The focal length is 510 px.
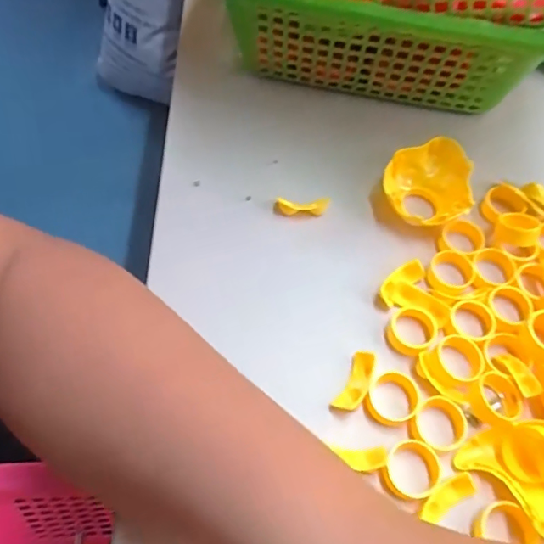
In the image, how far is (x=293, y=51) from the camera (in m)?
0.345

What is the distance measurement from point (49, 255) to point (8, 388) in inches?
2.35

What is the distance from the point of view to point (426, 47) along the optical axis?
1.034 feet

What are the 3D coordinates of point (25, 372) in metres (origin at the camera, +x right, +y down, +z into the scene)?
(-0.100, 0.040, 0.211)

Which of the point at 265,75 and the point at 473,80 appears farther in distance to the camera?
the point at 265,75

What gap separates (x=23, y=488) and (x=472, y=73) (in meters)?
0.377

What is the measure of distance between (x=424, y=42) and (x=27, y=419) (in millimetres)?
297

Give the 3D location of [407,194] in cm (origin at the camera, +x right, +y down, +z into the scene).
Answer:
(8.8, -5.0, 32.7)

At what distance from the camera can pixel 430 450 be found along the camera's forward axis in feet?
0.798

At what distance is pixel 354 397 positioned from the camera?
255mm

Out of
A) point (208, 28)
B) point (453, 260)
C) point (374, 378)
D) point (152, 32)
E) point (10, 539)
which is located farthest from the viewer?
point (152, 32)

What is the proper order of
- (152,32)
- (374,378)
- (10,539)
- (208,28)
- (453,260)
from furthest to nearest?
(152,32) → (208,28) → (10,539) → (453,260) → (374,378)

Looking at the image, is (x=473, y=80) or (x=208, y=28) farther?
(x=208, y=28)

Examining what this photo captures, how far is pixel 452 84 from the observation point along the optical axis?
34.5cm

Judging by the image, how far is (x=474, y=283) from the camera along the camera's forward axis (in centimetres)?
29.6

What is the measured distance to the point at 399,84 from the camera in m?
0.352

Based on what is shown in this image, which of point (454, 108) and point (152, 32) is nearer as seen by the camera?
point (454, 108)

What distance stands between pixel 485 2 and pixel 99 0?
1.620 m

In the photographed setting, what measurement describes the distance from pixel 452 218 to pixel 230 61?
0.692 ft

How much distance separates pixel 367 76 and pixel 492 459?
0.831 ft

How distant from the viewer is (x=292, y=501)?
0.152 metres

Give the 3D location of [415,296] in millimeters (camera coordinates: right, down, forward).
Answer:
(82, 14, 290)

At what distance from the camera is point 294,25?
0.318m
